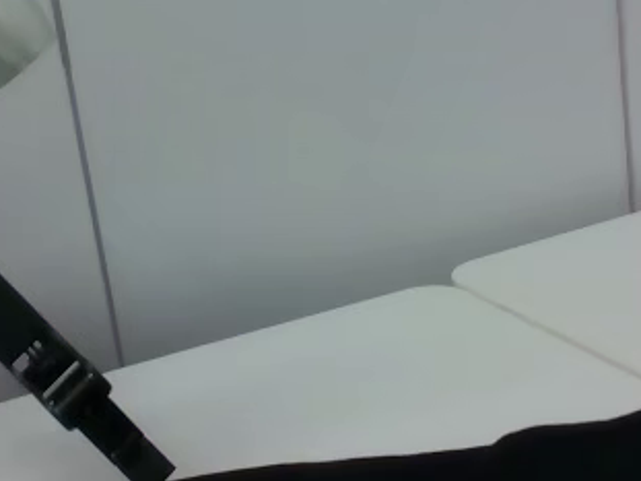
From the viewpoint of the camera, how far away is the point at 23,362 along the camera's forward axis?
1.688 feet

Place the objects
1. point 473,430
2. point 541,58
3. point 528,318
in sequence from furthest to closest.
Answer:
point 541,58
point 528,318
point 473,430

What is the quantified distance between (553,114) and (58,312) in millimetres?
381

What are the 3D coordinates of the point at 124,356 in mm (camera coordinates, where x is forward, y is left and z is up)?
(863, 135, -80)

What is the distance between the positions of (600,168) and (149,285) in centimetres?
34.8

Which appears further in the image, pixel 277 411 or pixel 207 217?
pixel 207 217

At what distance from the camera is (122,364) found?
863 millimetres

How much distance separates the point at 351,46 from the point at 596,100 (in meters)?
0.197

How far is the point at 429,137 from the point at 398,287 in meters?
0.112

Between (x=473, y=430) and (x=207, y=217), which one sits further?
(x=207, y=217)

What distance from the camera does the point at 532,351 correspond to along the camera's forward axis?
72.2 centimetres

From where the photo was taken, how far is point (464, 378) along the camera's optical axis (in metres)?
0.700

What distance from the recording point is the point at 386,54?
860 mm

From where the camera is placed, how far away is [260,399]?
709 mm

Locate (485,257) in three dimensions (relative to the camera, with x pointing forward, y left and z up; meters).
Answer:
(0.882, -0.115, -0.011)

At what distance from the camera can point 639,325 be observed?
735 millimetres

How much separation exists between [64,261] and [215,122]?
13.7 centimetres

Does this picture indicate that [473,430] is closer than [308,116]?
Yes

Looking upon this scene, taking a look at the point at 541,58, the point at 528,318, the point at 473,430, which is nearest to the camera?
the point at 473,430

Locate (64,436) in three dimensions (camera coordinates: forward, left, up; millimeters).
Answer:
(696, 142, -108)

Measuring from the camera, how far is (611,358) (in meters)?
0.701

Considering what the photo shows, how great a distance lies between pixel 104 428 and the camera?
54.9 cm

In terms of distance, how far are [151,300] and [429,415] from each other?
0.873 feet
